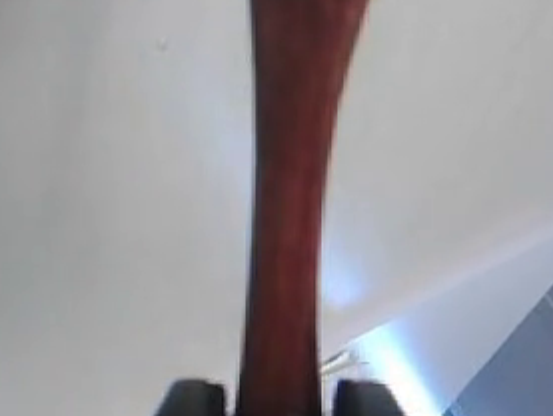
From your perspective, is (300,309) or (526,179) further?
(526,179)

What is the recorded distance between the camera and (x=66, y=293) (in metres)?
0.351

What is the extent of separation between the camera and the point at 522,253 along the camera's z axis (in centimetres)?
67.7

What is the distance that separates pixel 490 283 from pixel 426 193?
26.0 cm

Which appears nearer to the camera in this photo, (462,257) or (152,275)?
(152,275)

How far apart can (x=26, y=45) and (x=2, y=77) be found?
0.036 ft

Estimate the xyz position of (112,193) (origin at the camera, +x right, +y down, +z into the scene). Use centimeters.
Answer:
(-5.1, -0.5, 30.8)

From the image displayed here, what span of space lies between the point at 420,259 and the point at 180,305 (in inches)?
7.26

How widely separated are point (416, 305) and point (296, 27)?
1.818ft

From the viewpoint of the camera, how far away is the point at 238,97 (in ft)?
0.983

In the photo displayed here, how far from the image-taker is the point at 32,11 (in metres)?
0.220

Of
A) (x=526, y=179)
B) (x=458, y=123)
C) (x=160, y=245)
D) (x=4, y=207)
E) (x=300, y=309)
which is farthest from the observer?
(x=526, y=179)

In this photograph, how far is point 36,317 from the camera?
35.6 centimetres

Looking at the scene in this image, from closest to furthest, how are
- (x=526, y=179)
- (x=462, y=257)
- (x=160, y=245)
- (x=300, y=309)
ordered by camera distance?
(x=300, y=309) < (x=160, y=245) < (x=526, y=179) < (x=462, y=257)

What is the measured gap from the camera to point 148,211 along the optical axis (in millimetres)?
332

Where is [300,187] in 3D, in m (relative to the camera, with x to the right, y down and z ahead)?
(0.002, -0.002, 0.099)

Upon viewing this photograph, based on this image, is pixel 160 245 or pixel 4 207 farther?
pixel 160 245

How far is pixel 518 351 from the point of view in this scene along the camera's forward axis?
5.052 ft

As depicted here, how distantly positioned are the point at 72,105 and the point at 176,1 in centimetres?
4.0

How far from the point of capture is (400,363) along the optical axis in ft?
2.522

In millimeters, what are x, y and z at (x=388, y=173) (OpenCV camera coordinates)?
(48, -15, 420)

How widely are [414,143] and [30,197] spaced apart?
0.179 meters

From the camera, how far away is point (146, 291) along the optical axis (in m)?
0.388
